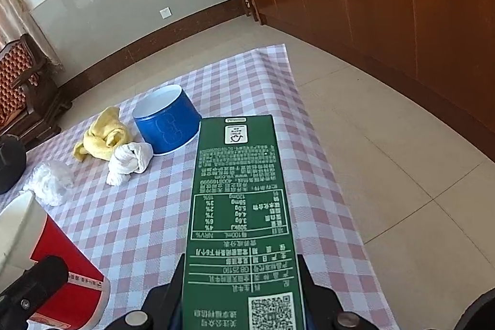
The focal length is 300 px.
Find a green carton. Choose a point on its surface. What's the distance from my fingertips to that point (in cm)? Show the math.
Where the fingertips would meet: at (242, 266), depth ≈ 12.9 cm
Green carton: at (240, 302), depth ≈ 8.6 cm
Ahead = object depth − fingertip depth = 8.6 − 12.9 = -4.3 cm
Right of the fingertips ≈ -0.1 cm
Down from the fingertips ≈ -0.1 cm
Distance = √(ahead² + right² + down²) = √((-4.3)² + (-0.1)² + (-0.1)²) = 4.3 cm
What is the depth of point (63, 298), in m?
0.136
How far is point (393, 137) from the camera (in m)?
0.852
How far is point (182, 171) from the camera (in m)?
0.307
